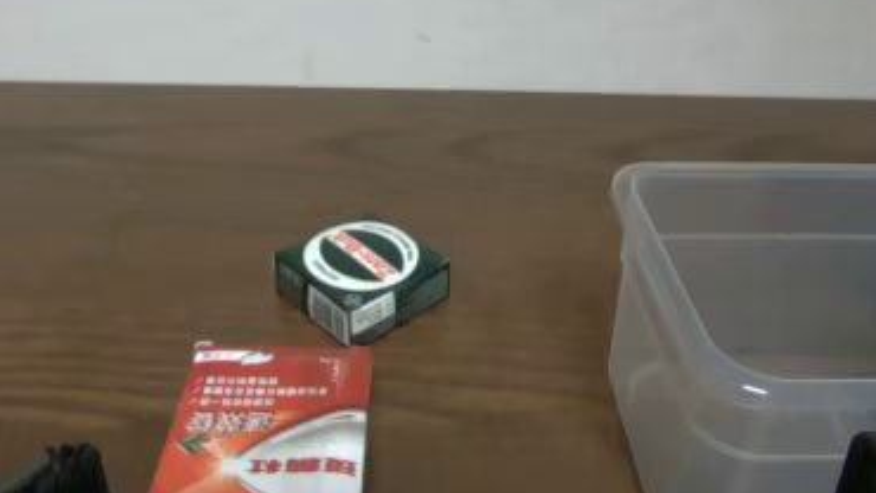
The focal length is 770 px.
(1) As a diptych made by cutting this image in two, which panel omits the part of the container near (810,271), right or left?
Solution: left
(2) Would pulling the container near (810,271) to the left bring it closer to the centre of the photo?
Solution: yes
